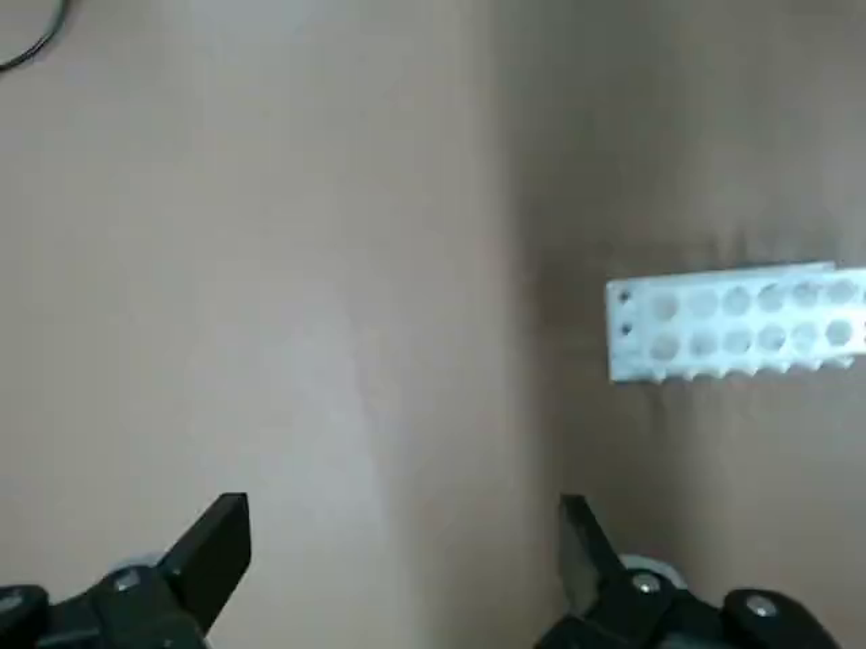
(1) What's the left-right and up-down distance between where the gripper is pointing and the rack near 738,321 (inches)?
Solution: right: 10.0 in, up: 1.0 in
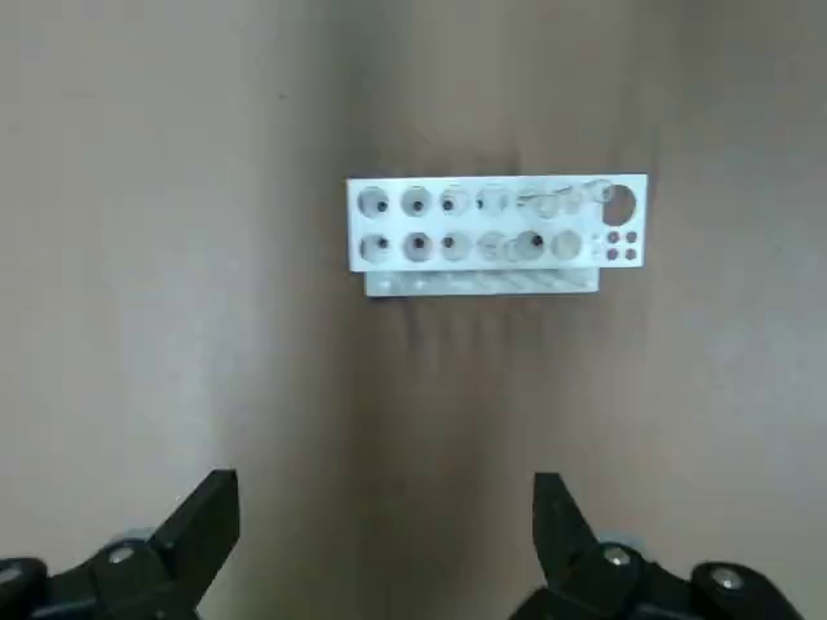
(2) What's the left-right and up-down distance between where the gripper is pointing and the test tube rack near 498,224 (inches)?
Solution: right: 2.6 in, up: 3.6 in
